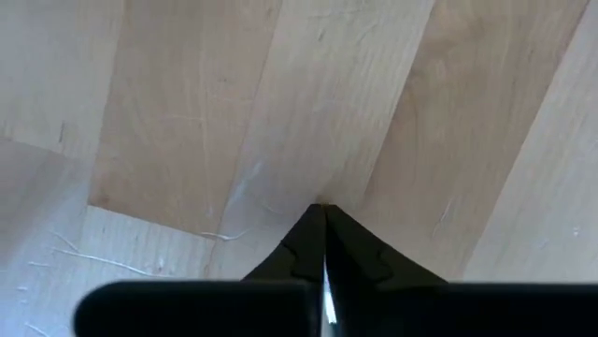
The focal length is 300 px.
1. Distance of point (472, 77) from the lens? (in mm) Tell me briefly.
Estimated at 90 mm.
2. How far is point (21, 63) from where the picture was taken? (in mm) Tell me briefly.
88 mm, roughly.
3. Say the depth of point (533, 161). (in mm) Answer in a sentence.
The depth is 96 mm.
